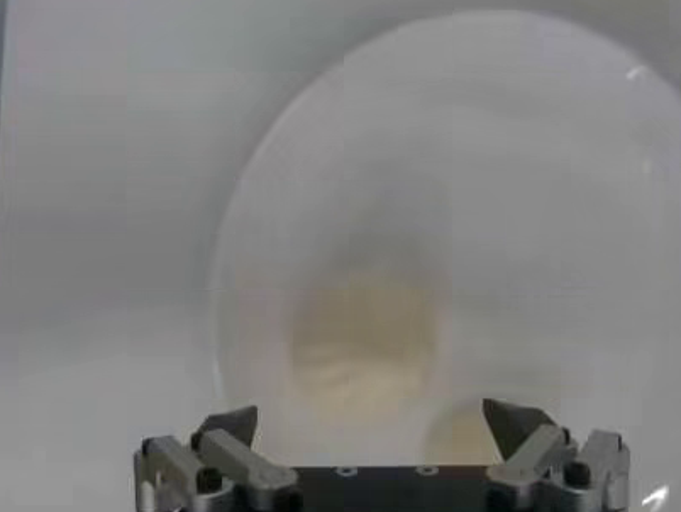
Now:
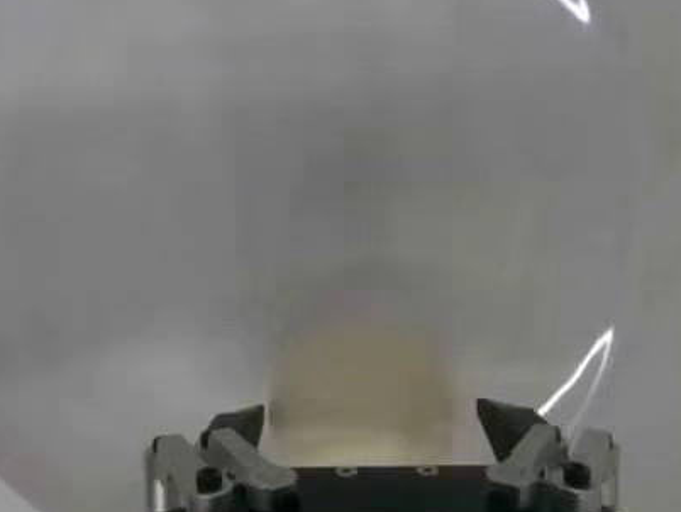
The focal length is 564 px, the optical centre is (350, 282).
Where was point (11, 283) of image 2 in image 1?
[274, 325]
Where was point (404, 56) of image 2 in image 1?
[584, 221]
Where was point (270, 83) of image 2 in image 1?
[485, 221]
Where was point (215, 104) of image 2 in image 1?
[444, 228]
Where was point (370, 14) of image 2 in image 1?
[568, 185]
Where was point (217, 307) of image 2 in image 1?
[405, 375]
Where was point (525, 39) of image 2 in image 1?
[677, 229]
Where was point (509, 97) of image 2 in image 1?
[652, 268]
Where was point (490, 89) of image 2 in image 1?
[640, 258]
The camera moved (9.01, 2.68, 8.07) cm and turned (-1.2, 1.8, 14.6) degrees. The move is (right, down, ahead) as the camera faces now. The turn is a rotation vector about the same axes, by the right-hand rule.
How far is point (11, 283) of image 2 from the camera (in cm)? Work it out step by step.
Match in image 1: (274, 325)
Lens distortion: small
Corrected for the turn = (274, 325) rotated by (1.2, -1.8, -14.6) degrees = (268, 333)
Parallax in x = 268 - 11 = 257 px
Pixels from centre = 268 - 350 = -82 px
Depth = (focal length · move right - pixels from centre · move ahead) / parallax = (564 · 9.01 - (-82) · 8.07) / 257 = (5081.64 - (-661.74)) / 257 = 5743.38 / 257 = 22.3 cm
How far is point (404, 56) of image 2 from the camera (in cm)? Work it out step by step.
Match in image 1: (584, 221)
Lens distortion: small
Corrected for the turn = (584, 221) rotated by (1.2, -1.8, -14.6) degrees = (540, 156)
Parallax in x = 540 - 404 = 136 px
Pixels from centre = 540 - 350 = 190 px
Depth = (focal length · move right - pixels from centre · move ahead) / parallax = (564 · 9.01 - 190 · 8.07) / 136 = (5081.64 - 1533.3) / 136 = 3548.34 / 136 = 26.1 cm
